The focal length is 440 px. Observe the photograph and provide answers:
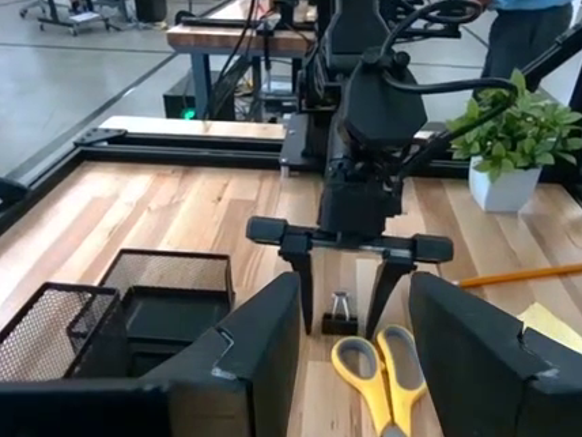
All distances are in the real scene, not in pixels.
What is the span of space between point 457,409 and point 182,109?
2.115 meters

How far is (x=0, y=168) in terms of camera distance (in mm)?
2510

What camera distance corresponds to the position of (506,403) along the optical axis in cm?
6.3

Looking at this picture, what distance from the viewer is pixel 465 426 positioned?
0.076 m

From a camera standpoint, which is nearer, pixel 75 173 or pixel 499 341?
pixel 499 341

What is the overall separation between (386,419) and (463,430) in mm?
272

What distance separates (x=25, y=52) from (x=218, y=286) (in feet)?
16.555

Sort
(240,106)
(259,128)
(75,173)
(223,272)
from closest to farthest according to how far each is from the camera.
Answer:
(223,272) → (75,173) → (259,128) → (240,106)

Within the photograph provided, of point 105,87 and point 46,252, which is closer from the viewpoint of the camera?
point 46,252

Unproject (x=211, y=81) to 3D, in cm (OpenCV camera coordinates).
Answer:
(-31.1, -54.4, 176.6)

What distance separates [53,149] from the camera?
2710 mm

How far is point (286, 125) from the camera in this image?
77.5 centimetres

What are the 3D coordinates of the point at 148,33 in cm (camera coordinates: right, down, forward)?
(-165.1, -216.3, 525.0)

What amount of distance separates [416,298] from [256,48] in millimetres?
1618

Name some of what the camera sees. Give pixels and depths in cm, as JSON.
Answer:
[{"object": "organizer", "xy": [144, 309], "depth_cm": 42.8}]

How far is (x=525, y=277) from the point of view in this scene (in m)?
0.454

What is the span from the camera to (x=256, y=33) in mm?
1571

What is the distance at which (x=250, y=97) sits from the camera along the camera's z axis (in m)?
2.446
